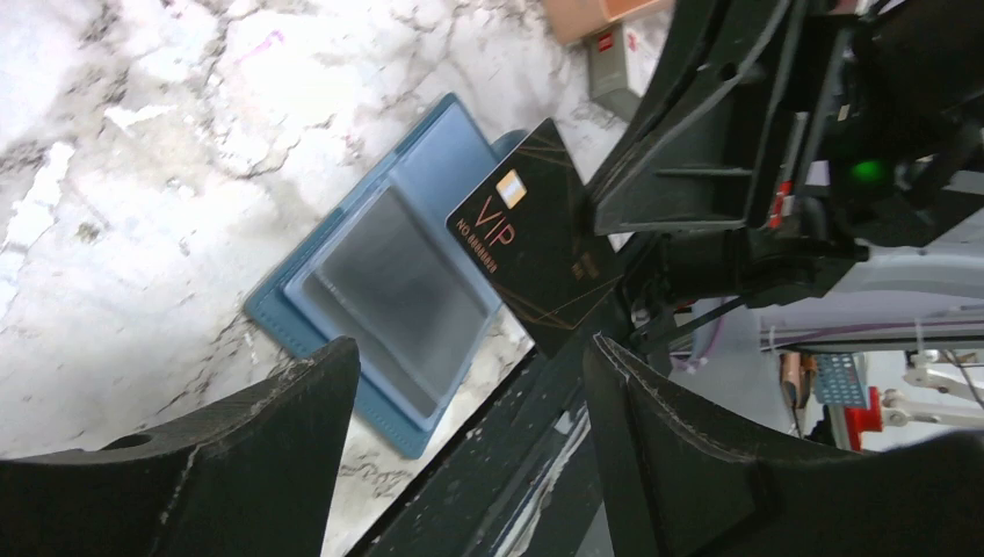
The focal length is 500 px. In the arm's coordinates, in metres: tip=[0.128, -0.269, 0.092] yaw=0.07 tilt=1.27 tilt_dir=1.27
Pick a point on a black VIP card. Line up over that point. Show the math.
Black VIP card: pixel (518, 225)
Going straight down, the gripper lands at: (323, 361)
Offset right in the picture ~ 0.022 m
Offset up in the picture ~ 0.044 m
Picture right, in the arm's axes = (cos(yaw), sin(yaw)) = (cos(0.07), sin(0.07)) = (0.998, 0.070)
Picture up, in the arm's axes = (-sin(yaw), cos(yaw)) = (-0.070, 0.998)
Move = offset right * picture right + offset up * picture up = 0.022 * (0.998, 0.070) + 0.044 * (-0.070, 0.998) = (0.019, 0.045) m
Goal = tip + move = (0.128, -0.269) + (0.019, 0.045) = (0.147, -0.224) m
Length of the move = sqrt(0.019**2 + 0.045**2) = 0.049 m
Lined up before the move (within 0.02 m)? 0.049 >= 0.02, so no
